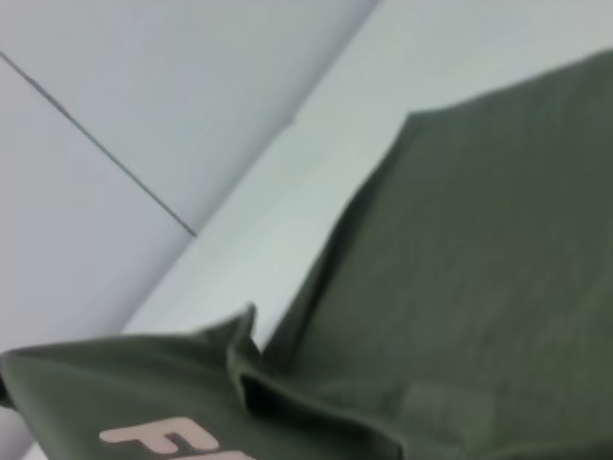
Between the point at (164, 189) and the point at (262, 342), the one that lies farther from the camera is the point at (164, 189).
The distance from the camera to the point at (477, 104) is 68.1 cm.
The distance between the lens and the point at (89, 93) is 98.2 cm.
